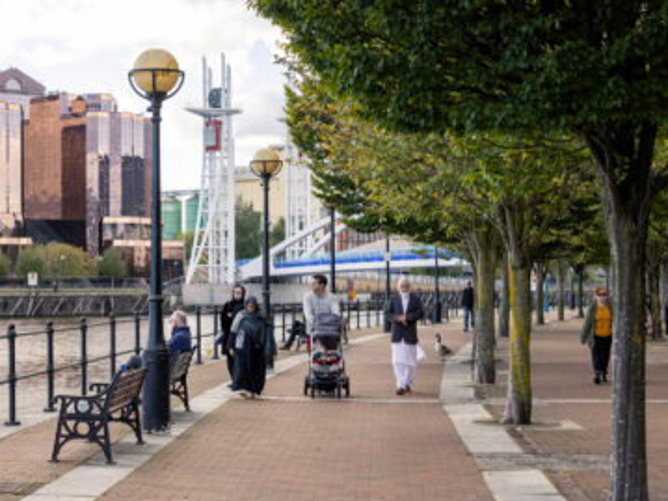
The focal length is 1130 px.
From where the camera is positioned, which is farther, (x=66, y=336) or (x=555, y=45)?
(x=66, y=336)

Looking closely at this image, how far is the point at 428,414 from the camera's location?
1501 centimetres

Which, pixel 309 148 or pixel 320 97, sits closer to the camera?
pixel 320 97

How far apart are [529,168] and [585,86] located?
11.8 ft

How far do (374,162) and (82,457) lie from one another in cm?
729

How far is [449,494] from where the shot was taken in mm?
8957

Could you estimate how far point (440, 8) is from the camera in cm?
690

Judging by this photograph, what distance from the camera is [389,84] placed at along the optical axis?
767 centimetres

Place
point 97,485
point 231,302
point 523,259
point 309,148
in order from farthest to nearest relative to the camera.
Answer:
point 309,148
point 231,302
point 523,259
point 97,485

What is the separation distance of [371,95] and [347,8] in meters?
0.62

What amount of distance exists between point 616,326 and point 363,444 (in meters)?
4.69

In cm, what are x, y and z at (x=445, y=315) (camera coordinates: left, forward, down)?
(-652, 6613, 381)

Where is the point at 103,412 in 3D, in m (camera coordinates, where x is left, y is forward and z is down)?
(2.06, 9.98, 1.45)

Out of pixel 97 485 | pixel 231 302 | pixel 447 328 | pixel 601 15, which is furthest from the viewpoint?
pixel 447 328

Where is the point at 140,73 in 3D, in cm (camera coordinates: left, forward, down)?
(228, 1318, -208)

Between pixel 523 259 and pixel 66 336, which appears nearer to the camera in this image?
pixel 523 259

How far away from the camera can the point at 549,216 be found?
14.5 m

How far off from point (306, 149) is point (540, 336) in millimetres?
17826

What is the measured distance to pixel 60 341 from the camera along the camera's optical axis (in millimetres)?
48652

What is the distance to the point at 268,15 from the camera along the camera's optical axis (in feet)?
26.9

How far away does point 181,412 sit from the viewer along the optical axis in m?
14.4

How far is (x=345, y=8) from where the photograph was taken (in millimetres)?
7658

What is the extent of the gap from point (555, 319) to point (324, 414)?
47.1m
